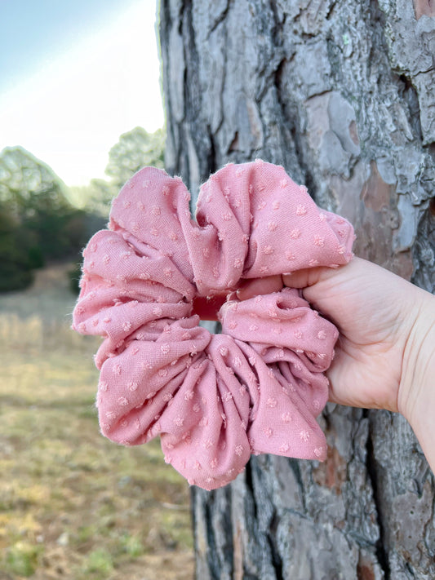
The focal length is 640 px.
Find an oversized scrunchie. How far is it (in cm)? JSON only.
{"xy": [184, 354], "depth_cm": 32.8}
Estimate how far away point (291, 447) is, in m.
0.324
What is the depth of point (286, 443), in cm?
32.5
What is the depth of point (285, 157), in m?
0.389
